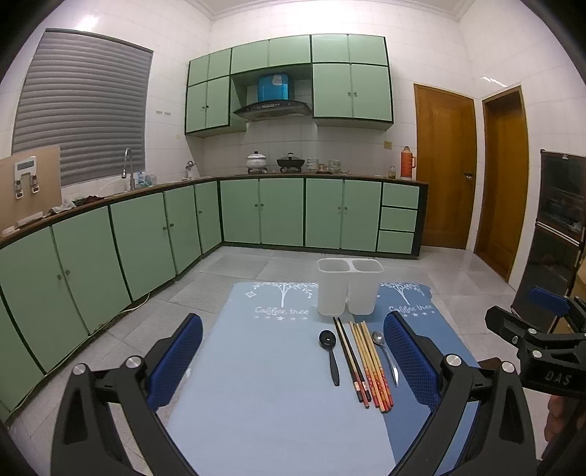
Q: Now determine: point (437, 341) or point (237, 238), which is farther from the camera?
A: Point (237, 238)
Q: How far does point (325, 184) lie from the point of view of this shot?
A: 2.03 metres
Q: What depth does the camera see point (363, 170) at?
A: 2.38 metres
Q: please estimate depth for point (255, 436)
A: 0.24 metres
